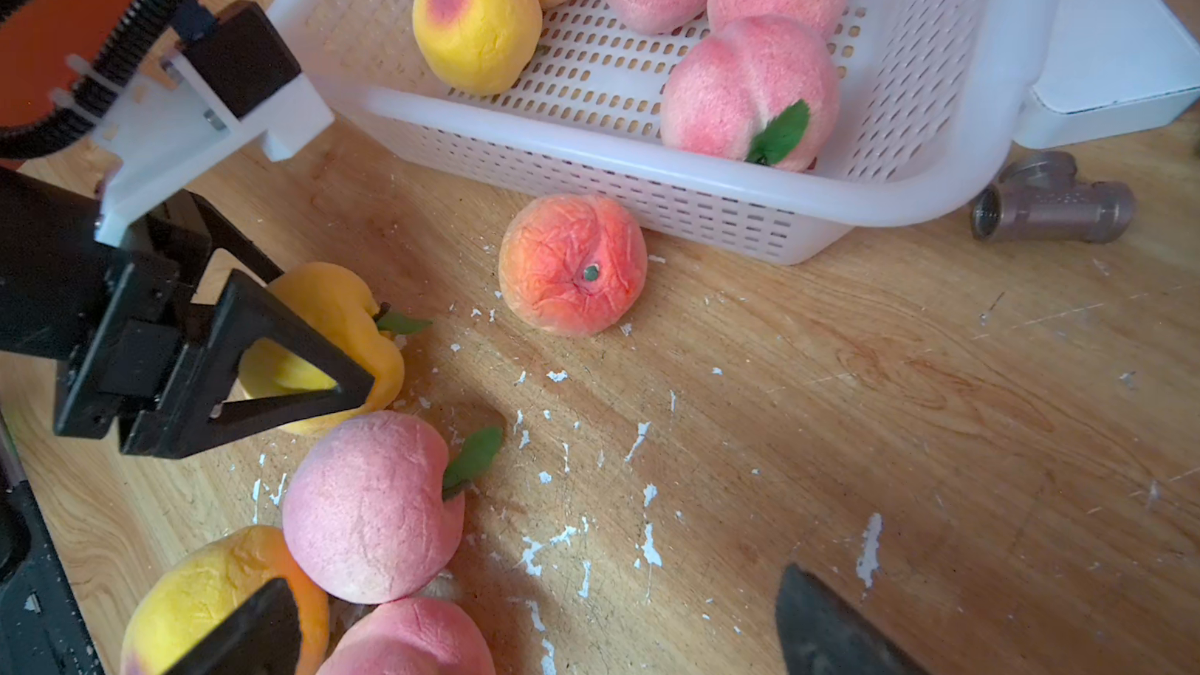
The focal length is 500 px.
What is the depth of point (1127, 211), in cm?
21.0
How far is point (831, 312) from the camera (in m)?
0.247
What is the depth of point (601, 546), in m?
0.231
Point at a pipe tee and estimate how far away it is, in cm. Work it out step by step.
Pixel: (1054, 201)
Opposite edges: (1052, 239), (1053, 151)
Size in the image = √((1053 - 1052)² + (239 - 151)²) = 88 px
True size ≈ 3.8 cm
Distance = focal length × true size / size in the image = 500 × 3.8 / 88 = 21.6 cm
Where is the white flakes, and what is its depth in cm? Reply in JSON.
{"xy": [647, 546], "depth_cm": 22.7}
